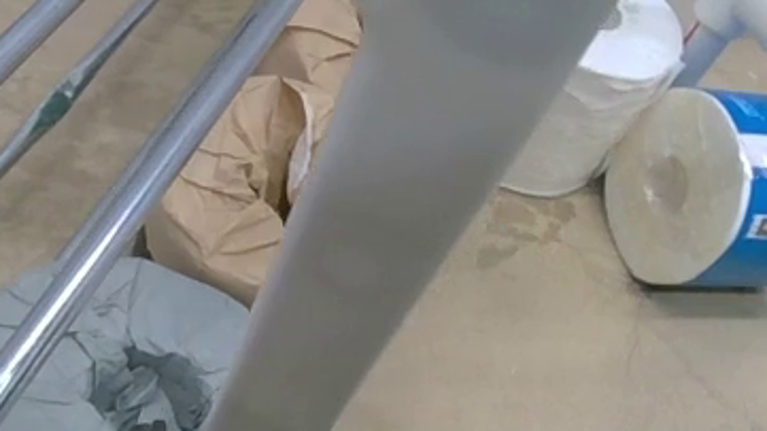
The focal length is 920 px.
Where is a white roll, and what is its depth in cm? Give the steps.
Position in the image: (625, 71)
Opposite edges: (544, 195), (667, 7)
Apparent size = sqrt((667 - 544)**2 + (195 - 7)**2) = 225 px
Physical size ~ 12.7 cm
Distance from the camera = focal length * physical size / apparent size = 920 * 12.7 / 225 = 51.9 cm
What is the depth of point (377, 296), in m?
0.092
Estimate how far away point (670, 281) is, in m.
0.517
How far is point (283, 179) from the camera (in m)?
0.338
